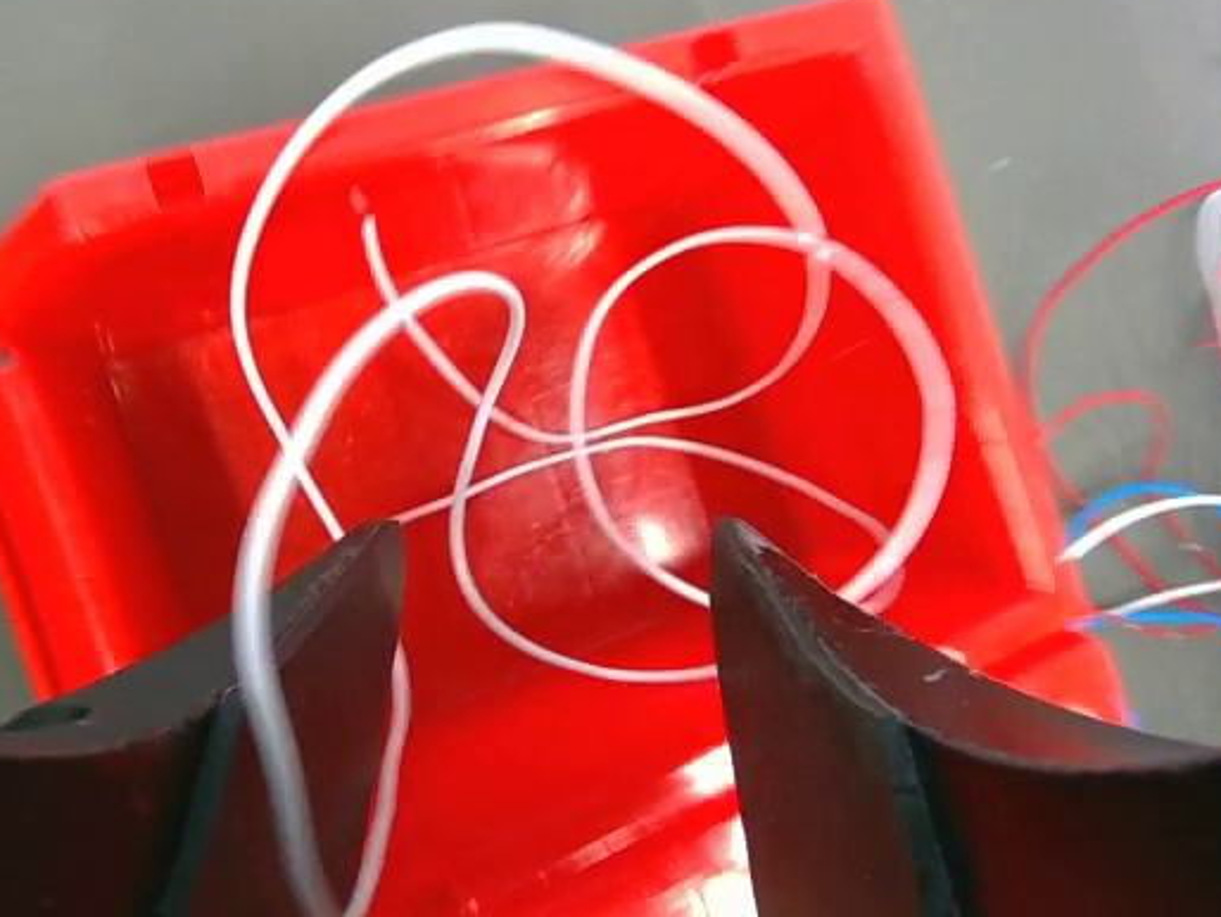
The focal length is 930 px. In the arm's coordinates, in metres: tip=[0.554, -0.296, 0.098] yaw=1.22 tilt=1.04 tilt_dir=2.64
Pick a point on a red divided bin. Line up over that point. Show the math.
Red divided bin: pixel (566, 851)
Where the gripper would land: (480, 549)
Offset right in the picture ≈ 0.002 m
Offset up in the picture ≈ -0.046 m
Picture right, in the arm's axes = (cos(yaw), sin(yaw)) = (cos(1.22), sin(1.22)) = (0.344, 0.939)
Picture up, in the arm's axes = (-sin(yaw), cos(yaw)) = (-0.939, 0.344)
Move = offset right × picture right + offset up × picture up = 0.002 × (0.344, 0.939) + (-0.046) × (-0.939, 0.344) = (0.044, -0.014) m
Target = tip + move = (0.554, -0.296) + (0.044, -0.014) = (0.598, -0.310) m
Distance to move = √(0.044² + (-0.014)²) = 0.046 m
Lined up before moving (within 0.02 m)? 0.046 ≥ 0.02, so no
